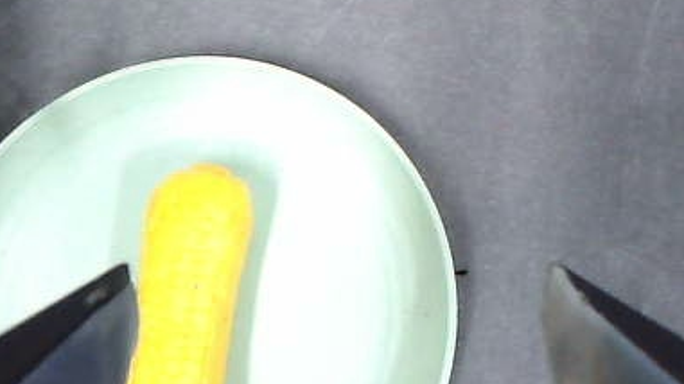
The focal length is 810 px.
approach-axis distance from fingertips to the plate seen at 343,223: 18.0 cm
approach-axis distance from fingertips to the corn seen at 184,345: 12.0 cm
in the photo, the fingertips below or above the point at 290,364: above
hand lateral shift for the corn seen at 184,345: 5.4 cm to the left
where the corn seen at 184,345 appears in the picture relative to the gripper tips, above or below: below
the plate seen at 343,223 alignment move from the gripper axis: 0.2 cm to the right / 8.4 cm down
